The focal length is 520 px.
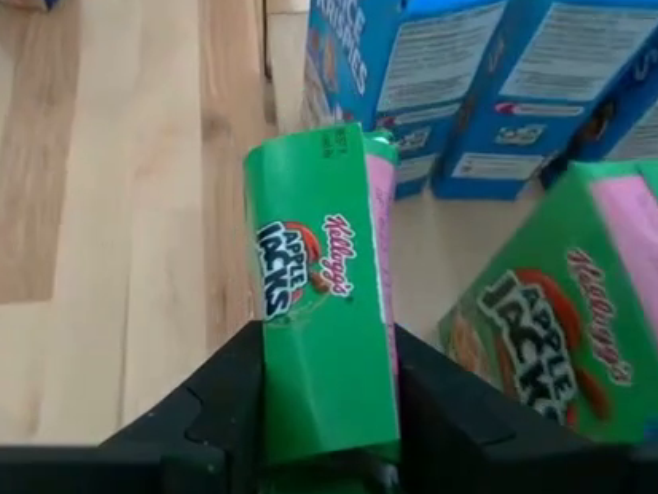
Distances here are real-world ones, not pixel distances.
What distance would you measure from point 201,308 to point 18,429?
109 mm

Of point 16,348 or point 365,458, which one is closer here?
point 365,458

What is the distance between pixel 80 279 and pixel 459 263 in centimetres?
20.4

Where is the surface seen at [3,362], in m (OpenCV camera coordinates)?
(-0.171, 0.061, 0.251)

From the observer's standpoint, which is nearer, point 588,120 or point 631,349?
point 631,349

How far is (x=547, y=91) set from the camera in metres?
0.200

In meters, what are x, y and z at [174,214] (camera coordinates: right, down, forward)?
(-0.094, -0.020, 0.304)

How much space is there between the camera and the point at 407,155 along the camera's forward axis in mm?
228

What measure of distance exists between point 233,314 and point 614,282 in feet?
0.640

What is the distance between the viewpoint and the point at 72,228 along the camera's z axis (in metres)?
0.293

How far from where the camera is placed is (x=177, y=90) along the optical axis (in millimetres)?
352

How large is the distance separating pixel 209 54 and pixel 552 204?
29.8 cm

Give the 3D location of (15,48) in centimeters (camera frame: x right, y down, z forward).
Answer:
(-23.3, -14.8, 35.9)

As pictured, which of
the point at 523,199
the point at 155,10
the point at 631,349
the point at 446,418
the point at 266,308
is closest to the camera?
the point at 446,418

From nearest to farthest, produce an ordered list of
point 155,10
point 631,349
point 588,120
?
point 631,349 < point 588,120 < point 155,10

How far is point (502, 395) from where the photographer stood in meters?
0.075

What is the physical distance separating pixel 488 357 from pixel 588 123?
0.385ft

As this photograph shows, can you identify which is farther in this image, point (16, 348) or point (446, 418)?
point (16, 348)

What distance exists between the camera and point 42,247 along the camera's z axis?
11.22 inches

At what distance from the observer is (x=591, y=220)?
0.428 ft

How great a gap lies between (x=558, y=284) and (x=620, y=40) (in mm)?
92

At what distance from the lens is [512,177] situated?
0.828 feet

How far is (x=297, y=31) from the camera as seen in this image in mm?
321
